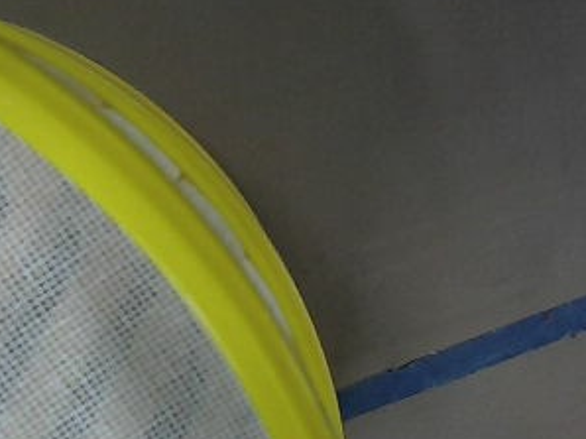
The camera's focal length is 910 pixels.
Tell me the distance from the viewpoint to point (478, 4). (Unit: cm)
approximately 25.0 centimeters

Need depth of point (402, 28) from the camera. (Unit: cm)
approximately 24.8 centimeters

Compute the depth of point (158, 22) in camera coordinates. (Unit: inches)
approximately 9.4 inches

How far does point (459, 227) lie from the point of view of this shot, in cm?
approximately 25.6 centimeters

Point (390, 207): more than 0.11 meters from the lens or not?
yes

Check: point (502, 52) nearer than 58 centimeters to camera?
yes

